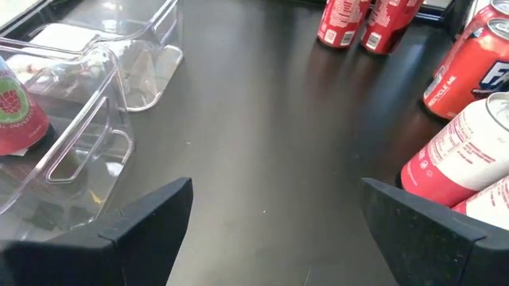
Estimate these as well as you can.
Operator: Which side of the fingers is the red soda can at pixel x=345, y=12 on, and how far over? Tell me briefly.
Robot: For the red soda can at pixel x=345, y=12: 12.3 centimeters to the right.
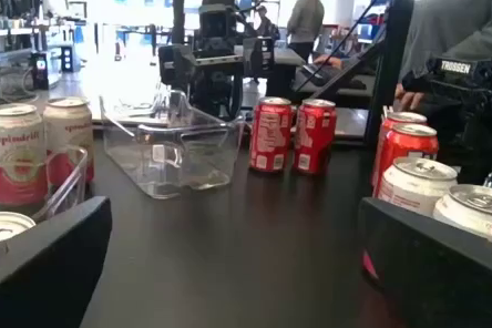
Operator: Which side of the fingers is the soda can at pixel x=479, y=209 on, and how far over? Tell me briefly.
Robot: For the soda can at pixel x=479, y=209: 18.1 centimeters to the right.
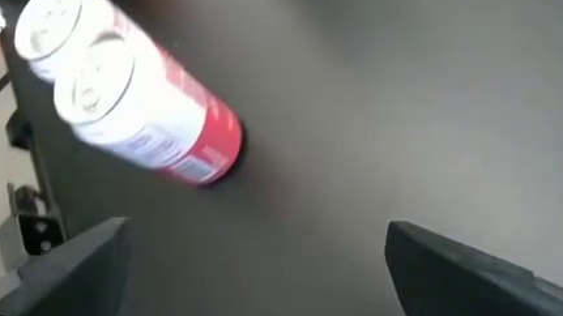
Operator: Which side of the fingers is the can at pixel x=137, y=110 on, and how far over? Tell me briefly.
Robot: For the can at pixel x=137, y=110: 5.4 centimeters to the left.
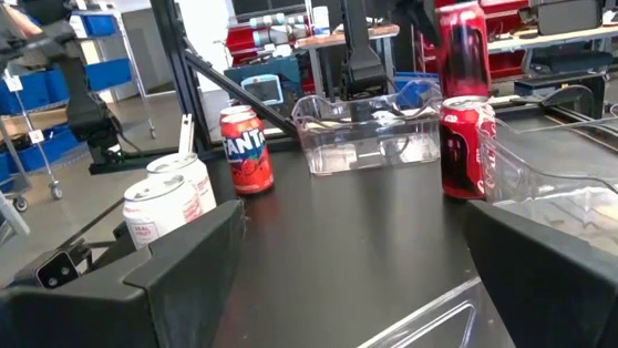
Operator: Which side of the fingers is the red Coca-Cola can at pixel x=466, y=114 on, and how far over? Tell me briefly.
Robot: For the red Coca-Cola can at pixel x=466, y=114: 16.4 centimeters to the right.
